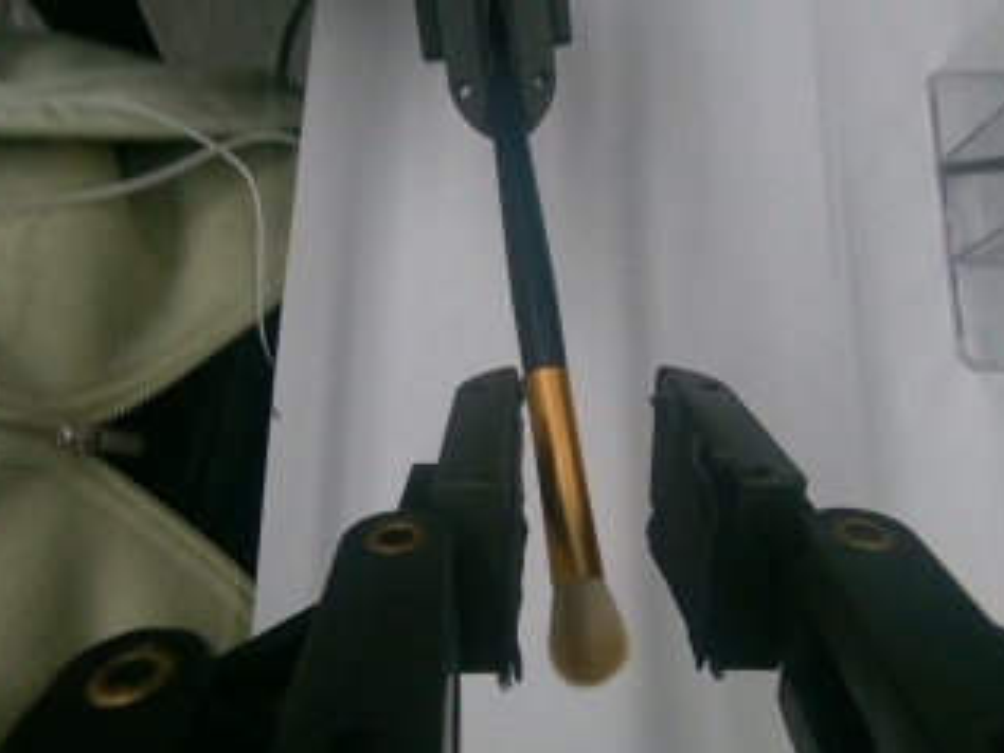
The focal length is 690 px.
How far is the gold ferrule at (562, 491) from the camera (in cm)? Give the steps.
Actual size ≈ 3.1 cm
Edge pixels: (540, 369), (578, 578)
Size in the image = sqrt((578 - 540)^2 + (578 - 369)^2) = 212 px
Depth = focal length * actual size / size in the image = 690 * 3.1 / 212 = 10.1 cm
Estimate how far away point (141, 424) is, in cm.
26.1
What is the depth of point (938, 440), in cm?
25.3
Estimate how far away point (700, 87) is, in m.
0.281
